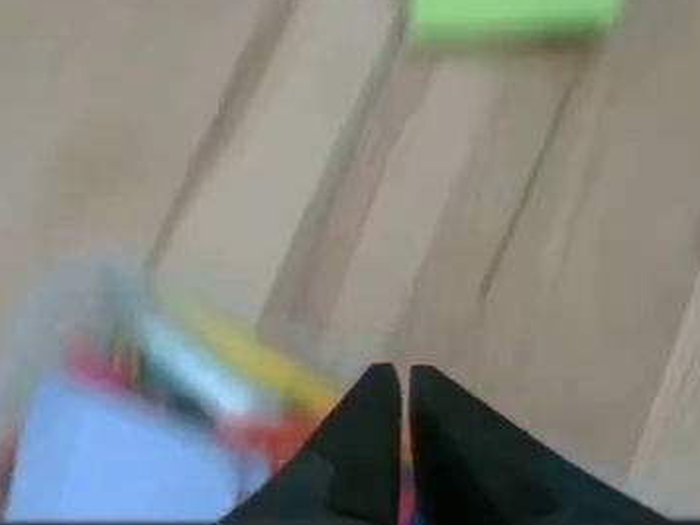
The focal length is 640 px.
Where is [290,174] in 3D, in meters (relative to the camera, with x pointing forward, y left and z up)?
(0.238, 0.022, 0.033)

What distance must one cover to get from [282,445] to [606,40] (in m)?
0.194

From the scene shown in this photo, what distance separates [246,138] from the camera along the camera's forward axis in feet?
0.792

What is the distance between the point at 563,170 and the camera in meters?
0.238

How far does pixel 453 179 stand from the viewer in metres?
0.237

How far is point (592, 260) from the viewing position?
0.757 ft

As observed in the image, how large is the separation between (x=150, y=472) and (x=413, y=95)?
16.2cm

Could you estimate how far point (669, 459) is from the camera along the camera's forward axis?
0.709ft

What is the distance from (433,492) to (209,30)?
0.707 feet

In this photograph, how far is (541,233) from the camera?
233mm

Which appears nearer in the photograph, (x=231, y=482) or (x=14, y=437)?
(x=231, y=482)

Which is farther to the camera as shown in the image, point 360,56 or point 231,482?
point 360,56

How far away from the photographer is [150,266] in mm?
232

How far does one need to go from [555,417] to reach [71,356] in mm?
172

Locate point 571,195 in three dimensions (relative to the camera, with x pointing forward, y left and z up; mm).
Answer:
(236, -81, 25)

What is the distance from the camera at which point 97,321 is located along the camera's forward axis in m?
0.228

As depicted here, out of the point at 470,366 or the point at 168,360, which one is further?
the point at 470,366
